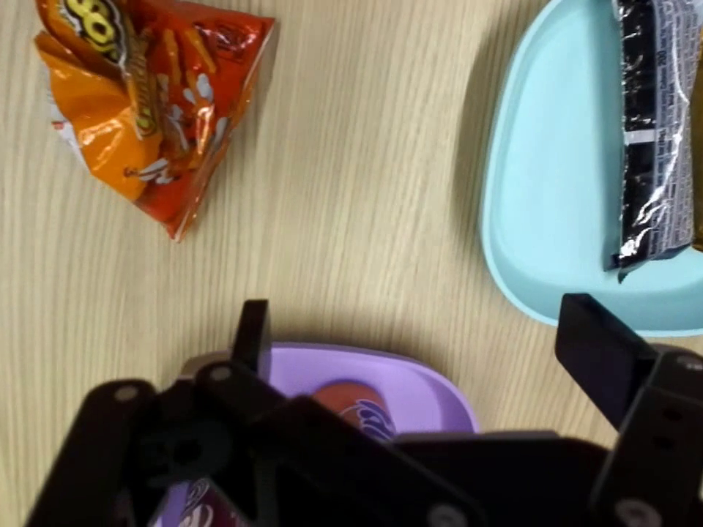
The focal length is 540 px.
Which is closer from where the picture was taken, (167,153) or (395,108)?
(167,153)

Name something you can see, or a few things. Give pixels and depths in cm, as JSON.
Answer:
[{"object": "teal plate", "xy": [559, 220], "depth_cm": 31.6}, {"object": "black-and-silver wrapped bar", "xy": [657, 147], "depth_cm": 28.2}]

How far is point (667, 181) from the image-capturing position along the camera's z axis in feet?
0.947

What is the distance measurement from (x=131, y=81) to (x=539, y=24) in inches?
7.43

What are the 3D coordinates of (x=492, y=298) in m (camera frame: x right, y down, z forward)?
(0.084, 0.021, 0.328)

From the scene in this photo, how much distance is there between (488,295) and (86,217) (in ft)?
0.764

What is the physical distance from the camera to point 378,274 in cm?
31.5

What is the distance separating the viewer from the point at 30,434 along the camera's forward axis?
31.3 centimetres

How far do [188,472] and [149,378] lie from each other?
0.709ft

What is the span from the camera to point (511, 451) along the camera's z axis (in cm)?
9.7

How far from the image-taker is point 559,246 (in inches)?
12.62

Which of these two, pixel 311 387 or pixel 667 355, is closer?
pixel 667 355

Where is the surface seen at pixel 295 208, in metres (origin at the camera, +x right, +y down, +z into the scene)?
(-0.031, -0.031, 0.296)

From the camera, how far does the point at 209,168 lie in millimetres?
260

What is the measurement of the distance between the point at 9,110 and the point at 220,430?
236mm

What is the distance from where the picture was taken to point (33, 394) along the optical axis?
30.6cm

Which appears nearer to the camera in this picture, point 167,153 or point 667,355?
point 667,355

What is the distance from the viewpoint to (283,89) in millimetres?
277
